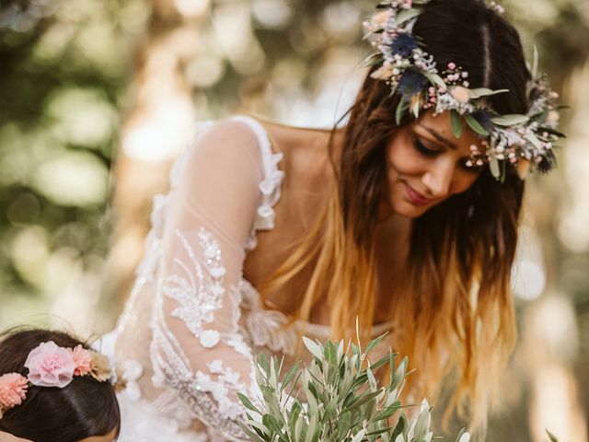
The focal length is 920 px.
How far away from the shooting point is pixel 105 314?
452 cm

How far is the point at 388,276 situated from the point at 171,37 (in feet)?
9.49

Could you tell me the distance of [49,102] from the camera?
8555 millimetres

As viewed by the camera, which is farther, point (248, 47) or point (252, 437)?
point (248, 47)

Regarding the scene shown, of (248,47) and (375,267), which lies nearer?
(375,267)

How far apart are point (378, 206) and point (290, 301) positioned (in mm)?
362

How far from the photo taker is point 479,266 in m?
2.71

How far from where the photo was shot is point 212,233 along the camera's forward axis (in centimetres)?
224

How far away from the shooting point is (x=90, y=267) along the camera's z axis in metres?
8.45

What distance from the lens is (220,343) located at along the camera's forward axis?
7.17 feet

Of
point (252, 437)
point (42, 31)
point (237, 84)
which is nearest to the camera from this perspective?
point (252, 437)

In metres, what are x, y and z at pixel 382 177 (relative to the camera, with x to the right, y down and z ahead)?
(0.24, -0.12, 2.47)

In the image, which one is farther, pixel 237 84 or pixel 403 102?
pixel 237 84

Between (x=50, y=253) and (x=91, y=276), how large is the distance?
1.43ft

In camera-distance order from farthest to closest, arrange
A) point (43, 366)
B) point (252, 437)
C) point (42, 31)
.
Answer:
1. point (42, 31)
2. point (43, 366)
3. point (252, 437)

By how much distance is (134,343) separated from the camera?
2469 millimetres

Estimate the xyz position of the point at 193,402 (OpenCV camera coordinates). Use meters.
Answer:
(-0.25, 0.45, 2.26)

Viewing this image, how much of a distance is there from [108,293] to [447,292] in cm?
240

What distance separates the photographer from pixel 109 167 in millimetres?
8602

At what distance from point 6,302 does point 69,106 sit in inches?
74.6

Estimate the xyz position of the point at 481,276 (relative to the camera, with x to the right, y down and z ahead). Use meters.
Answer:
(0.55, 0.16, 2.69)

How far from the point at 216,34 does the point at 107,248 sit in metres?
2.44

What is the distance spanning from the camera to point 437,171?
2332 millimetres
